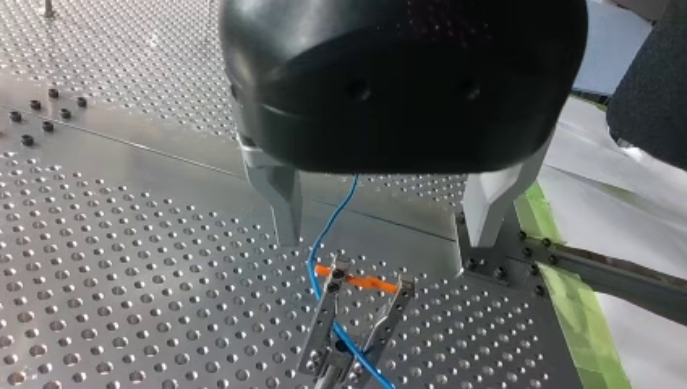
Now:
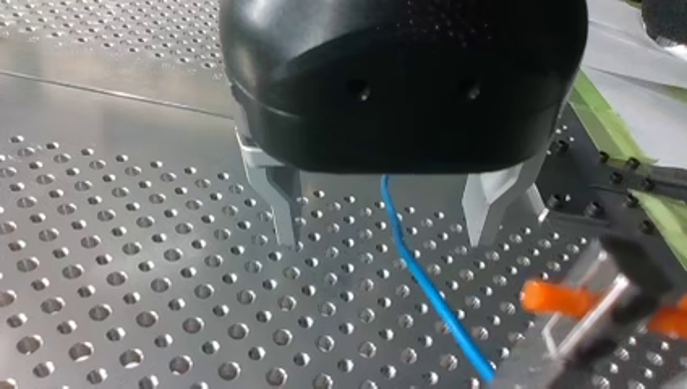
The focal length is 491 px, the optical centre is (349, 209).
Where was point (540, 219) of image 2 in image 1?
[457, 275]
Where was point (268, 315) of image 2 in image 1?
[251, 313]
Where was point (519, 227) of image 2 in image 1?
[439, 279]
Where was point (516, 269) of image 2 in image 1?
[428, 306]
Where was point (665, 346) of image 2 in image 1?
[523, 370]
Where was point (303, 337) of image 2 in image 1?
[272, 330]
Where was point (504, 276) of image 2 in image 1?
[419, 310]
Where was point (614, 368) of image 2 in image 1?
[480, 378]
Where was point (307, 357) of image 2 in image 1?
[272, 341]
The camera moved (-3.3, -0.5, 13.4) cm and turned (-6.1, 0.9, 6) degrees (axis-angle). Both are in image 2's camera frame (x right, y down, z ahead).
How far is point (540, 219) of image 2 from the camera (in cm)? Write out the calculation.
Match in image 1: (457, 275)
Lens distortion: small
Without the rotation = (457, 275) rotated by (6.1, -0.9, -6) degrees = (452, 211)
Parallax in x = 452 − 540 = -88 px
Pixels from centre = 452 − 349 = 103 px
Depth = (focal length × move right − pixels from centre × move ahead) ÷ parallax = (491 × (-3.3) − 103 × 13.4) ÷ (-88) = (-1620.3 − 1380.2) ÷ (-88) = -3000.5 ÷ (-88) = 34.1 cm
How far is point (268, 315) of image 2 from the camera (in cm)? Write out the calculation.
Match in image 1: (251, 313)
Lens distortion: small
Without the rotation = (251, 313) rotated by (6.1, -0.9, -6) degrees = (253, 270)
Parallax in y = 270 − 315 = -45 px
Pixels from centre = 270 − 209 = 61 px
Depth = (focal length × move down − pixels from centre × move ahead) ÷ parallax = (491 × (-0.5) − 61 × 13.4) ÷ (-45) = (-245.5 − 817.4) ÷ (-45) = -1062.9 ÷ (-45) = 23.6 cm
